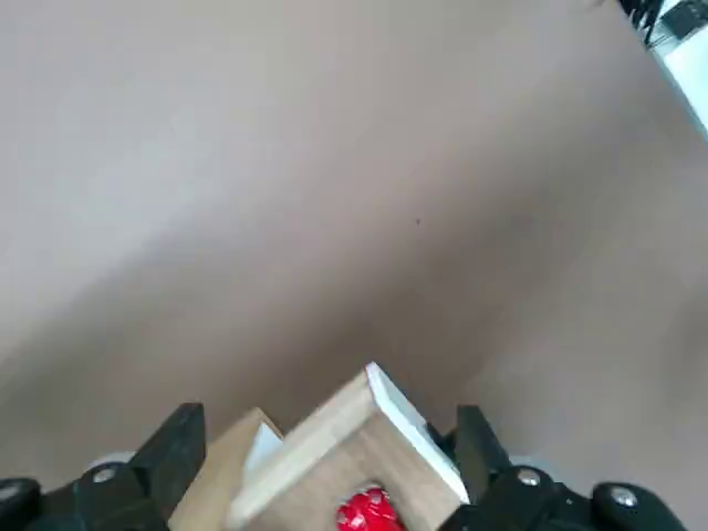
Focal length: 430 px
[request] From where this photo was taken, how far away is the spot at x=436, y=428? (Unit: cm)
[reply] I'd estimate 47.9 cm.
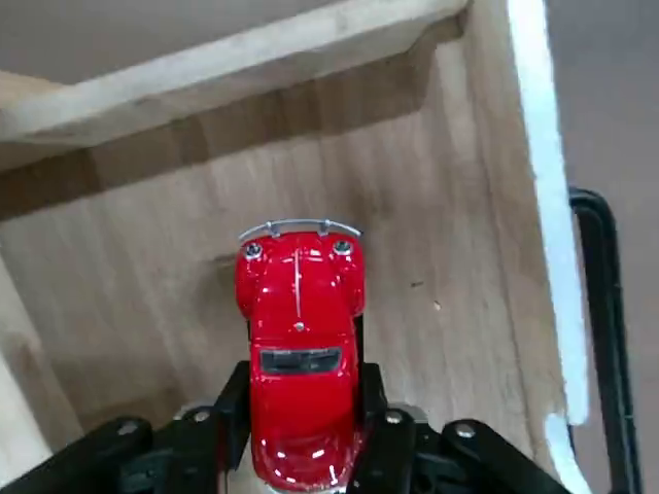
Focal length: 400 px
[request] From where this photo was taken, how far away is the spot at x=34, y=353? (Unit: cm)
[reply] I'd estimate 18.6 cm.
